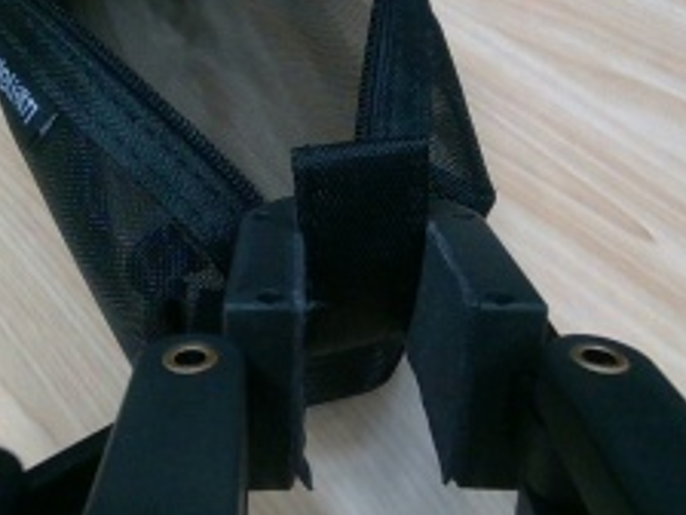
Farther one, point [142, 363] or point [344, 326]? Point [344, 326].
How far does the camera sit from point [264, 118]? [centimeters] 20.9 centimetres.
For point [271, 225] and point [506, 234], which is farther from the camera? Point [506, 234].
